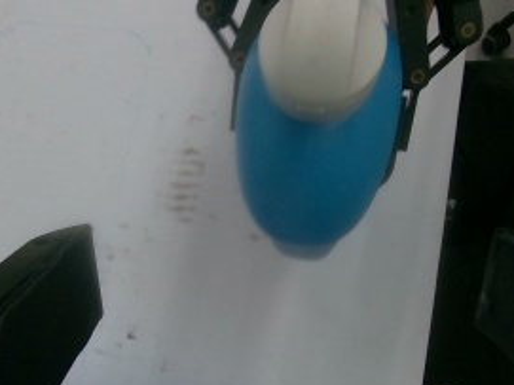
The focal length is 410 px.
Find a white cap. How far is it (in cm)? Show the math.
Position in the image: (323, 35)
Edges: (260, 61), (382, 61)
Span in pixels = 382 - 260 = 122 px
Actual span ≈ 3.2 cm
Depth = focal length * actual span / span in pixels = 410 * 3.2 / 122 = 10.8 cm
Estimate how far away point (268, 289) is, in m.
0.369
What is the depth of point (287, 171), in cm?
12.9
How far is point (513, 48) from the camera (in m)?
1.036
